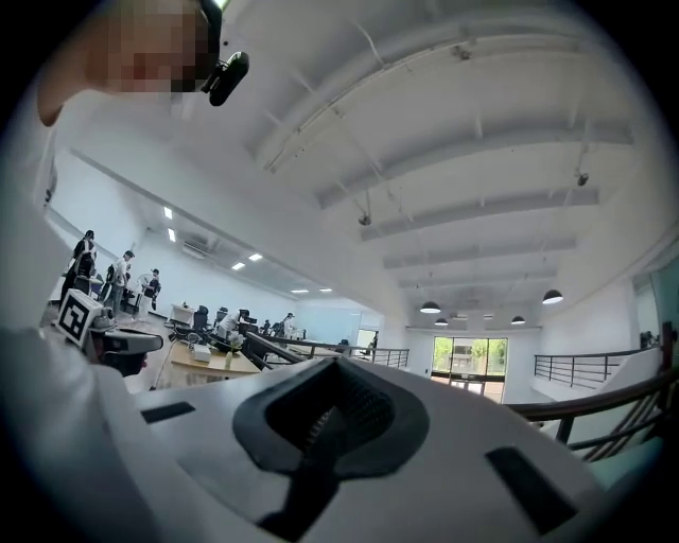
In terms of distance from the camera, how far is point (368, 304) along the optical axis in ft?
15.018

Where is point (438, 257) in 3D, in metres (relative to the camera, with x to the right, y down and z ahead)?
(2.795, -0.564, 4.042)

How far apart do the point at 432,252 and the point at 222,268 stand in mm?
7712

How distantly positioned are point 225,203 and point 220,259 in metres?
5.023

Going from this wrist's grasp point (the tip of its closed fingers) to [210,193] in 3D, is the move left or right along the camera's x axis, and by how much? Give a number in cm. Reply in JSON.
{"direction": "left", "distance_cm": 165.6}

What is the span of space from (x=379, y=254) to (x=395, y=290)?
1.912 m

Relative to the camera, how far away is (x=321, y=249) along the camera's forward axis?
10.464 feet

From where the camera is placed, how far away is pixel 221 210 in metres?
1.763

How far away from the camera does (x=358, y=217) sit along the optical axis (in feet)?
11.335

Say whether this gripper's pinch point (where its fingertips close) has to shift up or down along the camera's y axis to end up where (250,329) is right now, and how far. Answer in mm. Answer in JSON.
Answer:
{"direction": "down", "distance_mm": 1244}

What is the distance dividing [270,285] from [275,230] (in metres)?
5.119

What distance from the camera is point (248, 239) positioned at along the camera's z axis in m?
2.072

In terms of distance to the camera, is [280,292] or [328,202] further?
[280,292]

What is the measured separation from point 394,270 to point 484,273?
291.5 cm

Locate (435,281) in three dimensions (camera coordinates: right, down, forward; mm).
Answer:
(3333, 143, 5030)

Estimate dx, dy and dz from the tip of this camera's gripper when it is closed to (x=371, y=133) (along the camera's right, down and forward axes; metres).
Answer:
(0.447, -1.944, 1.561)

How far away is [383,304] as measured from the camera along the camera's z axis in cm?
517.0

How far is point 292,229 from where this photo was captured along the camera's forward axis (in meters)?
2.639

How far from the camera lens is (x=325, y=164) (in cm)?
225.7

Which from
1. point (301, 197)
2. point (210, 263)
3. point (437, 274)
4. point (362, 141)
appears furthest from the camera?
point (210, 263)

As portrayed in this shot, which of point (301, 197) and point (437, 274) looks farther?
point (437, 274)

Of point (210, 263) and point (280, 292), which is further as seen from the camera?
point (280, 292)

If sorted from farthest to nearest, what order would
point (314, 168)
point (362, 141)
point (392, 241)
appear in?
point (392, 241) → point (314, 168) → point (362, 141)

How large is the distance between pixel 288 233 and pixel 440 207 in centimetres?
292.3

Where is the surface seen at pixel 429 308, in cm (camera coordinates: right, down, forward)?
(224.0, 75.7, 362.8)

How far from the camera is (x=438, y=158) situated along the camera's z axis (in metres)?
1.653

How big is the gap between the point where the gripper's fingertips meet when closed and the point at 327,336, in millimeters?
6937
